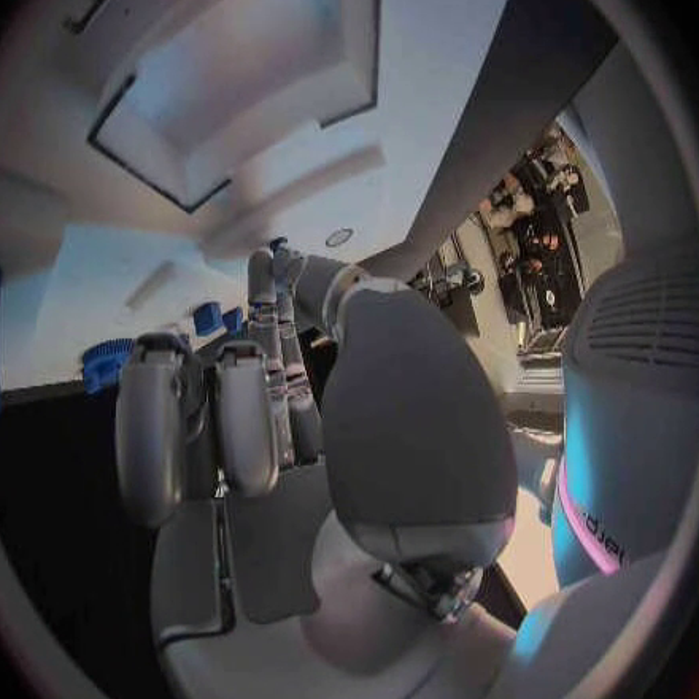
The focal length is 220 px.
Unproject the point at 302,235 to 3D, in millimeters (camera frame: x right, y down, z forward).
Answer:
(-31, -61, 132)

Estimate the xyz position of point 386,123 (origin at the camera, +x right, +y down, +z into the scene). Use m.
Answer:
(0.019, -0.083, 0.076)

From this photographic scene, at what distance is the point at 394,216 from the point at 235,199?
142 mm

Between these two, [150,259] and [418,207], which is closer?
[150,259]

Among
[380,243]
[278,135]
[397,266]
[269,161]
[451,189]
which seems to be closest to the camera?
[278,135]

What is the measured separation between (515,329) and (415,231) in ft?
10.999

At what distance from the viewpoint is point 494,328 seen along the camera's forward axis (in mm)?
2618

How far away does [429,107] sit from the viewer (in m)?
0.073

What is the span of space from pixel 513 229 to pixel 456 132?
290.4 centimetres

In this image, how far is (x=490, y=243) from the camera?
8.060ft

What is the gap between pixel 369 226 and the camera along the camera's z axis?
0.174 m

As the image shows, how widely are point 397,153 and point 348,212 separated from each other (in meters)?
0.047

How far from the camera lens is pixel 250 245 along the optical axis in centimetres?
11.5

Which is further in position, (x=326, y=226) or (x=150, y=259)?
(x=326, y=226)

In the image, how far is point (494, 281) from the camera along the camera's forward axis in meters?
2.542

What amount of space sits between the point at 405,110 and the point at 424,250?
0.303 metres

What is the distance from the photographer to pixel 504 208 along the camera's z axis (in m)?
1.798

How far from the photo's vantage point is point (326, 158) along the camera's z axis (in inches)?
3.27

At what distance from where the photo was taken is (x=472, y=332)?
138.9 cm

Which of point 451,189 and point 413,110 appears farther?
point 451,189

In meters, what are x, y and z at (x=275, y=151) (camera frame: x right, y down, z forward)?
(-0.029, -0.063, 0.067)

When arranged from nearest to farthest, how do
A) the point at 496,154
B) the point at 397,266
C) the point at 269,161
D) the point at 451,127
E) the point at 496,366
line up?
1. the point at 269,161
2. the point at 451,127
3. the point at 496,154
4. the point at 397,266
5. the point at 496,366

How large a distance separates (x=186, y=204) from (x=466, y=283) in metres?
1.702
